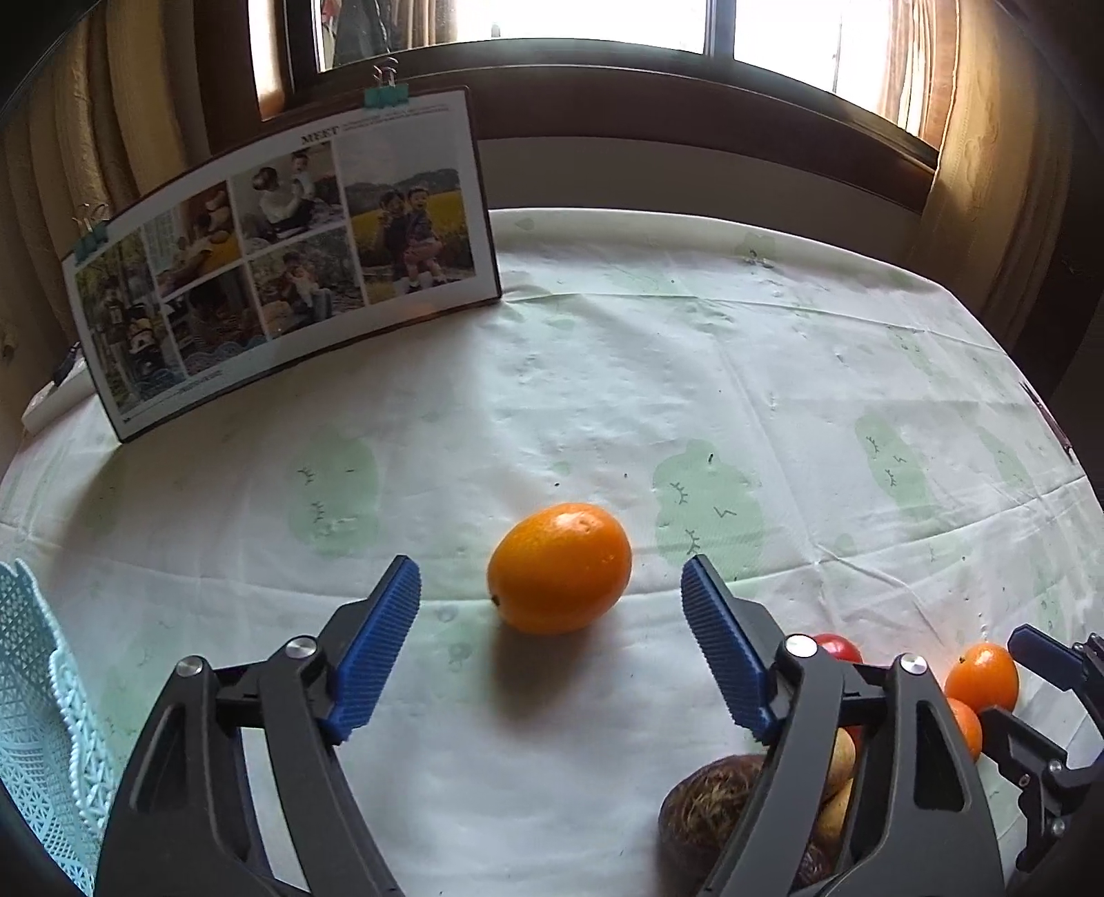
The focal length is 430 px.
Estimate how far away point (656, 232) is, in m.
0.307
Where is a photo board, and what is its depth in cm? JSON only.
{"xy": [277, 256], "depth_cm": 18.8}
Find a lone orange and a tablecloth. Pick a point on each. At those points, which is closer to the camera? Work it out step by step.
Lone orange: at (559, 568), depth ~ 11.2 cm
Tablecloth: at (691, 387), depth ~ 20.4 cm
Depths: 11.2 < 20.4
Closer to the camera: lone orange
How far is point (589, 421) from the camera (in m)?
0.189
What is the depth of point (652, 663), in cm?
12.2
